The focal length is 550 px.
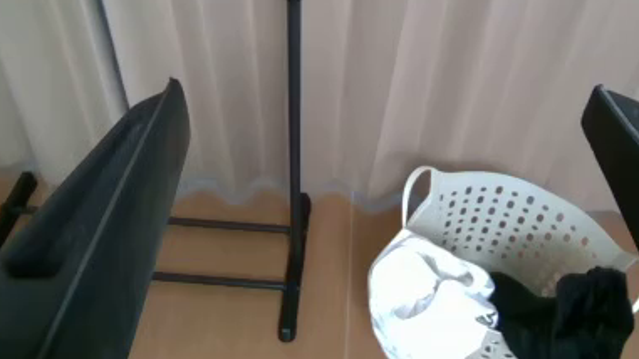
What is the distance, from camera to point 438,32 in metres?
1.108

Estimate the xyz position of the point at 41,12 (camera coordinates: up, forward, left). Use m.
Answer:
(0.352, 1.148, 0.583)

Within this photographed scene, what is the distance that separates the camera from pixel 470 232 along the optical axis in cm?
128.8

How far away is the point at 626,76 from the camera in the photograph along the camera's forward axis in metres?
1.134

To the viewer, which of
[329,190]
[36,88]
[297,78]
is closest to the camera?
[297,78]

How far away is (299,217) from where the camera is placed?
123.3 centimetres

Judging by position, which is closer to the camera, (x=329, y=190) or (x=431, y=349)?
(x=431, y=349)

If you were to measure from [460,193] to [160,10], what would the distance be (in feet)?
2.436

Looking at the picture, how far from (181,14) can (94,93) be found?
1.066 ft

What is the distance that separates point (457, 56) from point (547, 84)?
0.718ft

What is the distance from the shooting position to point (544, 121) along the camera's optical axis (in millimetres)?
1255

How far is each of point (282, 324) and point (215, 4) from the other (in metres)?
0.702

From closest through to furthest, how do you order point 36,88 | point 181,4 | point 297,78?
point 297,78 → point 181,4 → point 36,88

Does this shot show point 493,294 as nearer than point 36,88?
Yes

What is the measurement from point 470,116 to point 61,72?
94.8 cm

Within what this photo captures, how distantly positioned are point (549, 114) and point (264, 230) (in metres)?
0.760

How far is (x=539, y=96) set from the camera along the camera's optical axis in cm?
119.3

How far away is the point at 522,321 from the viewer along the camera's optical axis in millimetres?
933

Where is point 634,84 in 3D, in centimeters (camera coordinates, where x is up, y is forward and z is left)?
(20.8, 114.9, -69.7)

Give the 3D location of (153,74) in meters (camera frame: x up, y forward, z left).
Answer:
(0.233, 1.212, 0.364)

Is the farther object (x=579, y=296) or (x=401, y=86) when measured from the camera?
(x=401, y=86)

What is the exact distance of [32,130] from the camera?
134.1 cm

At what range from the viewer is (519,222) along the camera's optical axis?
4.000 ft
